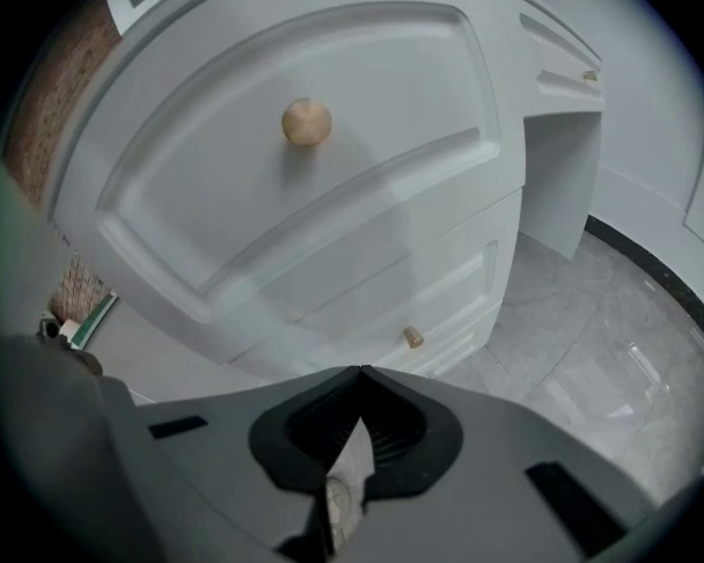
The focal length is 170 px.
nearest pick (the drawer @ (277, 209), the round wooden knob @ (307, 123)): round wooden knob
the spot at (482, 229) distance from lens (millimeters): 142
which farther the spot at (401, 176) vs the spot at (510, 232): spot at (510, 232)
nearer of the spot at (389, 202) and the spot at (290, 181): spot at (290, 181)
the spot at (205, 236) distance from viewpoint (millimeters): 83
